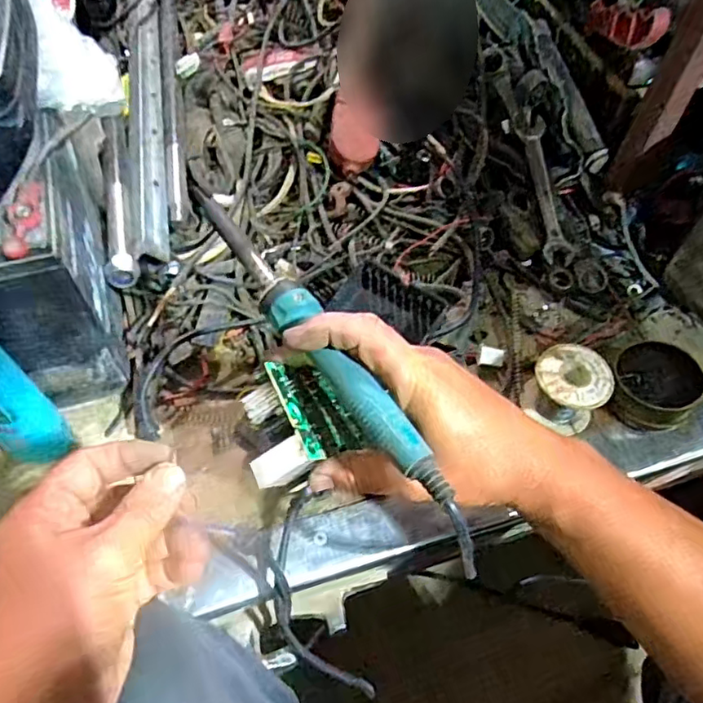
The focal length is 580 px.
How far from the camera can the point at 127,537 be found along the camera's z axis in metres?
0.252

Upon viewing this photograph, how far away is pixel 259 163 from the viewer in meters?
0.552

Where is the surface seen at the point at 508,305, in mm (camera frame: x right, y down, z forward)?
(136, -40, 499)

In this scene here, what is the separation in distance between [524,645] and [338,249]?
48.9 centimetres

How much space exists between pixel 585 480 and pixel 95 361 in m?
0.332

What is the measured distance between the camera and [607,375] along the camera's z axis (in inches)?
16.28

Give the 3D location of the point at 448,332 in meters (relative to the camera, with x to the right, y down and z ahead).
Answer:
(0.079, -0.016, 0.468)

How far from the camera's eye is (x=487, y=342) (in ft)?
1.643

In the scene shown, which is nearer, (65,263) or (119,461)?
(119,461)

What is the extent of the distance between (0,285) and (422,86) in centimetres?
43.6

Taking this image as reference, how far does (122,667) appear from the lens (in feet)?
0.827

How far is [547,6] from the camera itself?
59.2cm

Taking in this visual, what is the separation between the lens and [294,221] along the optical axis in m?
0.531

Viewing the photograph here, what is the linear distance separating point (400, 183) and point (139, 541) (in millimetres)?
417

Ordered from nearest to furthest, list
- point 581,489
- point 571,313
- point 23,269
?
point 581,489, point 23,269, point 571,313

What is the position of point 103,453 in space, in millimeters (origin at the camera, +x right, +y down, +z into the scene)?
(-122, 50, 283)

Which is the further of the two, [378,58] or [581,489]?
[378,58]

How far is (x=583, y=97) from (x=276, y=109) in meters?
0.301

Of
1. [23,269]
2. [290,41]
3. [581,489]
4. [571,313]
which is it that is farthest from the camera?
[290,41]

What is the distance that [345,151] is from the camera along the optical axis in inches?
21.32

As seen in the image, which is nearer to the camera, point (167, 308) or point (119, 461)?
point (119, 461)

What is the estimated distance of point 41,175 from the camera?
1.142ft

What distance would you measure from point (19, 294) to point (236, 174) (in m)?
0.248
